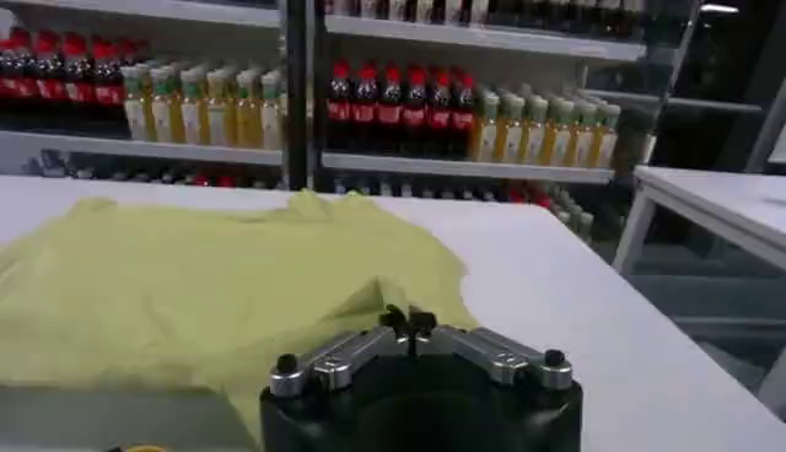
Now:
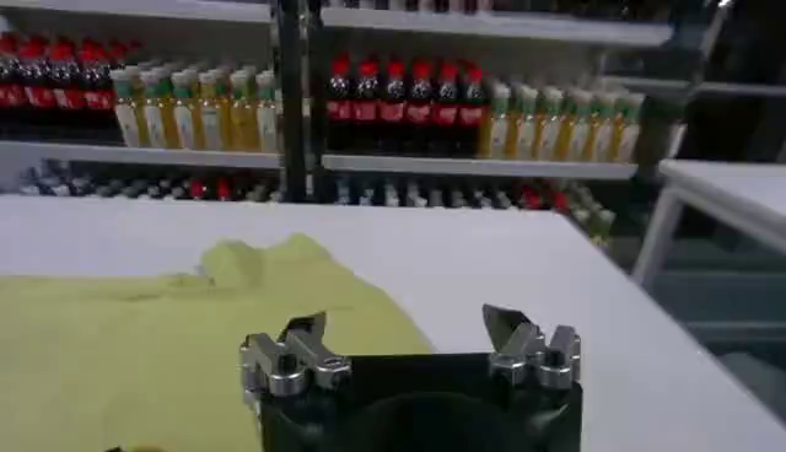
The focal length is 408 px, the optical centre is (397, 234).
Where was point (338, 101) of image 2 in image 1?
[338, 102]
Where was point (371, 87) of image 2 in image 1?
[370, 91]
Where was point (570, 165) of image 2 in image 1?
[553, 169]
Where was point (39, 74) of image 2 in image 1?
[52, 68]
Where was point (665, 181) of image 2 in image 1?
[639, 184]
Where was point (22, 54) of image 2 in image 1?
[35, 49]
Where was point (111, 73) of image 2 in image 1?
[121, 69]
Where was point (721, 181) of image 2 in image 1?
[687, 184]
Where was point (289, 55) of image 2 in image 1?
[294, 59]
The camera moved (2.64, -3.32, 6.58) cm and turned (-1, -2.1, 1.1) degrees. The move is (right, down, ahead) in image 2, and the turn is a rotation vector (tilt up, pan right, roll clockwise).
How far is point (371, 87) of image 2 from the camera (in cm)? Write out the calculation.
Match in image 1: (370, 91)
Lens distortion: small
With the camera's turn undone = (370, 91) rotated by (1, 2.1, -1.1) degrees = (382, 84)
Parallax in x = 382 - 371 = 11 px
Pixels from centre = 382 - 397 = -15 px
Depth = (focal length * move right - pixels from centre * move ahead) / parallax = (408 * 2.64 - (-15) * 6.58) / 11 = (1077.12 - (-98.7)) / 11 = 1175.82 / 11 = 106.9 cm
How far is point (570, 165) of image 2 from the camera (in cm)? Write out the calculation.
Match in image 1: (553, 169)
Lens distortion: small
With the camera's turn undone = (553, 169) rotated by (1, 2.1, -1.1) degrees = (570, 157)
Parallax in y = 157 - 165 = -8 px, too small to triangulate
Depth by eye: about 113.1 cm
